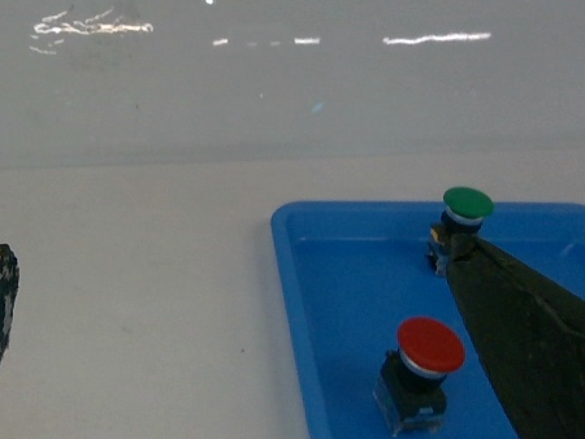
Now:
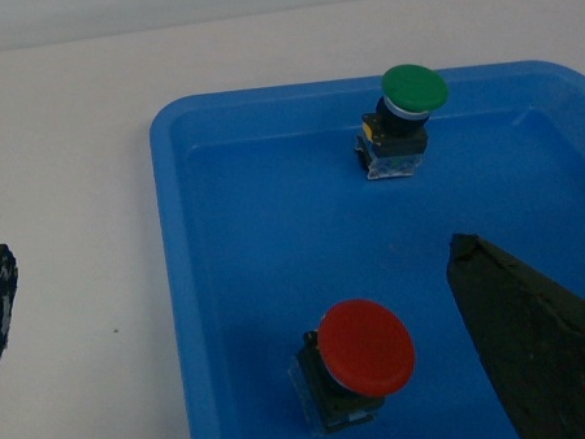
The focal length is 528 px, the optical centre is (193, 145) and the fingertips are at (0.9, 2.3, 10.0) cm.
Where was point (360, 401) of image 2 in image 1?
[426, 398]
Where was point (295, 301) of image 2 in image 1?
[378, 350]
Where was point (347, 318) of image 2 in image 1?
[418, 328]
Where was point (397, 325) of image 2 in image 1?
[452, 336]
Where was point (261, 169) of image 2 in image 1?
[353, 260]
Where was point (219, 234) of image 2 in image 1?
[321, 298]
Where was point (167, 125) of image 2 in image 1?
[283, 218]
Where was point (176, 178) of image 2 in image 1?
[292, 251]
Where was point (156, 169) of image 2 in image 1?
[276, 246]
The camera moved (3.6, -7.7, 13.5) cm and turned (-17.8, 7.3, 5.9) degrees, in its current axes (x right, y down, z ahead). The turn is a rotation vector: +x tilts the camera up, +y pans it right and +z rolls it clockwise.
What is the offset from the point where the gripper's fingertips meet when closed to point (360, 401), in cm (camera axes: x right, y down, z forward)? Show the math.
Match in image 1: (426, 398)
Lens distortion: small
Without the rotation = (426, 398) rotated by (17.8, -7.3, -5.9) degrees = (347, 193)
Parallax in y = 193 - 401 = -208 px
Pixels from centre = 193 - 145 = 48 px
Depth = (focal length * move down - pixels from centre * move ahead) / parallax = (528 * (-7.7) - 48 * 13.5) / (-208) = (-4065.6 - 648) / (-208) = -4713.6 / (-208) = 22.7 cm
Right of the camera: about 7.3 cm
Down from the camera: about 11.2 cm
From the fingertips = (right, down, depth) - fingertips = (7.3, 11.2, 22.7) - (0.9, 2.3, 10.0) = (6.4, 8.9, 12.7) cm
Would closing now pinch that exact spot? no
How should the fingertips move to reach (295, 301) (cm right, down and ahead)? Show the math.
Match in image 1: (378, 350)
Lens distortion: small
Without the rotation = (378, 350) rotated by (17.8, -7.3, -5.9) degrees = (306, 158)
Parallax in y = 158 - 301 = -143 px
Pixels from centre = 158 - 145 = 13 px
Depth = (focal length * move down - pixels from centre * move ahead) / parallax = (528 * (-7.7) - 13 * 13.5) / (-143) = (-4065.6 - 175.5) / (-143) = -4241.1 / (-143) = 29.7 cm
Right of the camera = (x - centre x) * depth / focal length = (295 - 193) * 29.7 / 528 = 5.7 cm
Down from the camera = (y - centre y) * depth / focal length = (301 - 145) * 29.7 / 528 = 8.8 cm
From the fingertips = (right, down, depth) - fingertips = (5.7, 8.8, 29.7) - (0.9, 2.3, 10.0) = (4.8, 6.5, 19.7) cm
Would closing now pinch that exact spot? no
